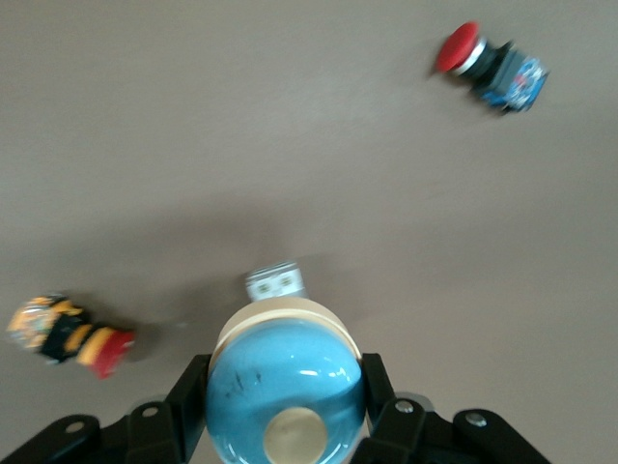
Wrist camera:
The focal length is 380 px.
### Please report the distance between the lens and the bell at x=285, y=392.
Around 0.119 metres.

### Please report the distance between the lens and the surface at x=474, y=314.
Around 0.349 metres.

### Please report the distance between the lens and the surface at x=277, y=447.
Around 0.116 metres.

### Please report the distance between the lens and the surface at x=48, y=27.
Around 0.263 metres.

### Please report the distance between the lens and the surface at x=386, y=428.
Around 0.101 metres.

